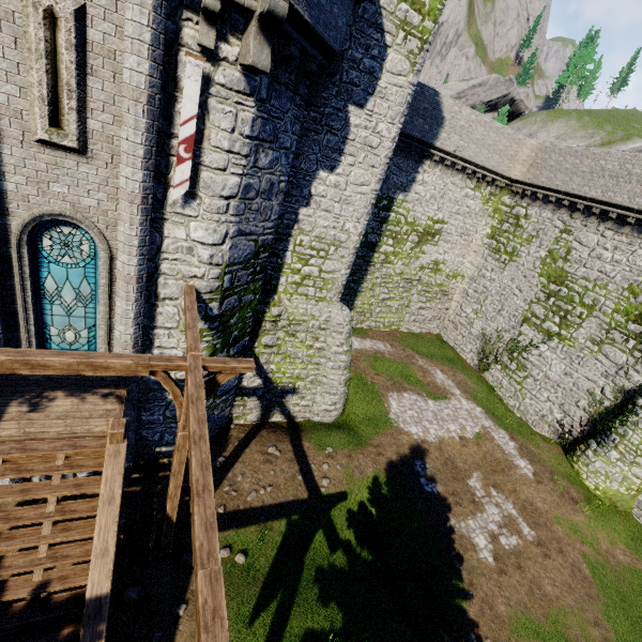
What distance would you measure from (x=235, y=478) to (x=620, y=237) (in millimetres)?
23567

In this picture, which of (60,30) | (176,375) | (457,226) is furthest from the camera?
(457,226)

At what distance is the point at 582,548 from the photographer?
1507 cm

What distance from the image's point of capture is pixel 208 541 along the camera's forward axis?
3.94 meters

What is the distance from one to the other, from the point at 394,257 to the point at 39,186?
71.0ft

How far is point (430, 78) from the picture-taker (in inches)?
2858

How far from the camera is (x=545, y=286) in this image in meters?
22.7

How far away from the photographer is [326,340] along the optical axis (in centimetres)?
1576

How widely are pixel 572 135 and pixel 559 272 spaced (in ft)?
156

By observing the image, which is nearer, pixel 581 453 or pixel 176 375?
pixel 176 375

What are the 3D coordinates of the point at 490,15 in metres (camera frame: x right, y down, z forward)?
(35.96, -64.65, 73.61)

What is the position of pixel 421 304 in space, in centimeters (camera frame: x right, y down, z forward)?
(818, -133, 2791)

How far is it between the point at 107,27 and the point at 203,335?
7.18m

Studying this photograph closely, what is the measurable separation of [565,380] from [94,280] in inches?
971

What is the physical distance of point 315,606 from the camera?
31.5 feet

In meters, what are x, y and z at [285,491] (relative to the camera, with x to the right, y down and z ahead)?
(-1.33, 6.36, 12.62)

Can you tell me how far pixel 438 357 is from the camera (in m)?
25.7

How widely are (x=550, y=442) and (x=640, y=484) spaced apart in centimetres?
428

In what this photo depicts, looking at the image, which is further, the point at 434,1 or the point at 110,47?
the point at 434,1

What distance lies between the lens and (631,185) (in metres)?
18.6

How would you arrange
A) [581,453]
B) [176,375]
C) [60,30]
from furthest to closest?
[581,453] → [176,375] → [60,30]

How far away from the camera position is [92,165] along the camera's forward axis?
24.6 ft
